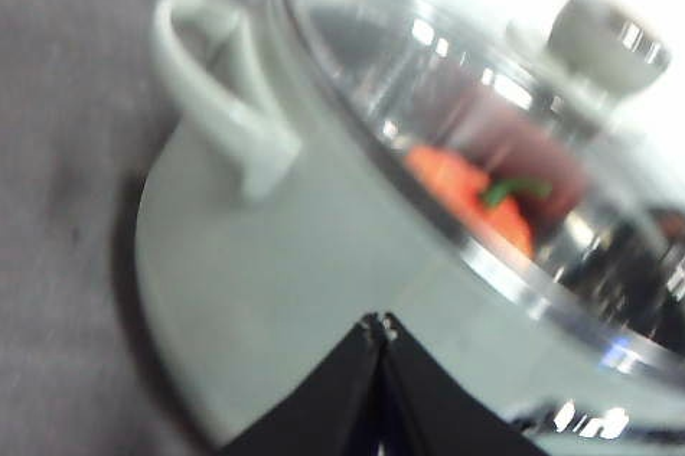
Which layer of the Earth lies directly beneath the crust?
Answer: The mantle.
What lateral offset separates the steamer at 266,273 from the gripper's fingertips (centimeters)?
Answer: Roughly 3.6 cm left.
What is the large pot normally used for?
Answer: Cooking food.
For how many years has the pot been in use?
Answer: The length of time the pot has been in use cannot be determined from the photo.
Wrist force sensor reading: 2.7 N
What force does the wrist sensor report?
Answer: 2.7 N.
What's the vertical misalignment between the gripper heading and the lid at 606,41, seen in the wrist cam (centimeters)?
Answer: 4.4 cm up in the wrist view.
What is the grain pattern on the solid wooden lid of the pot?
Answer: The lid is transparent, not wooden.
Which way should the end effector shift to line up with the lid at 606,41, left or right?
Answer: My answer: right.
